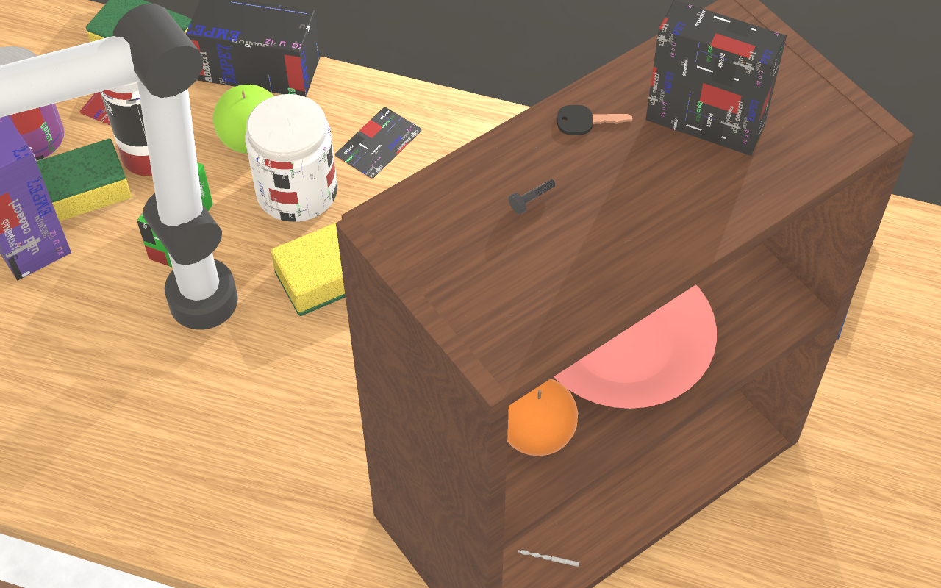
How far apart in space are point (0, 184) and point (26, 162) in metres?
0.031

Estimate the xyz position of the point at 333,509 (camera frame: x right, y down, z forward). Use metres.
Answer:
(-0.127, 0.199, 1.396)

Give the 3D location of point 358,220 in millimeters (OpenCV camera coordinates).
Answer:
(-75, -49, 1014)

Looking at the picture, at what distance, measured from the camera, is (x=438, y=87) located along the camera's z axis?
1680mm

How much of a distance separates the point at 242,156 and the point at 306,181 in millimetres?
138

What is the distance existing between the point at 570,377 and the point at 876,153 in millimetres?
294

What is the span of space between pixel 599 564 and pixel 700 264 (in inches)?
17.47

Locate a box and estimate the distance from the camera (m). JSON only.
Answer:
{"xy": [256, 45], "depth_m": 1.616}

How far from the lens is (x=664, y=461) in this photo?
1408 millimetres

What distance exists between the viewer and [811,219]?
1.191 meters

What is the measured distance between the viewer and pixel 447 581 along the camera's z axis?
127.9 centimetres

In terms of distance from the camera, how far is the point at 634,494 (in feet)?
4.557

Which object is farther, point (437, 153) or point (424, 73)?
point (424, 73)

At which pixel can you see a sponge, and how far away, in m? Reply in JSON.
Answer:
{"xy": [84, 179], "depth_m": 1.561}

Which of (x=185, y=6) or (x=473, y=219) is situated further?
(x=185, y=6)

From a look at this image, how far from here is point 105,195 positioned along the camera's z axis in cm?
157.5

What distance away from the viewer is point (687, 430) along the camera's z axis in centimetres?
142.6

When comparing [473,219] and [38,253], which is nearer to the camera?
[473,219]

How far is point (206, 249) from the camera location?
141.3cm
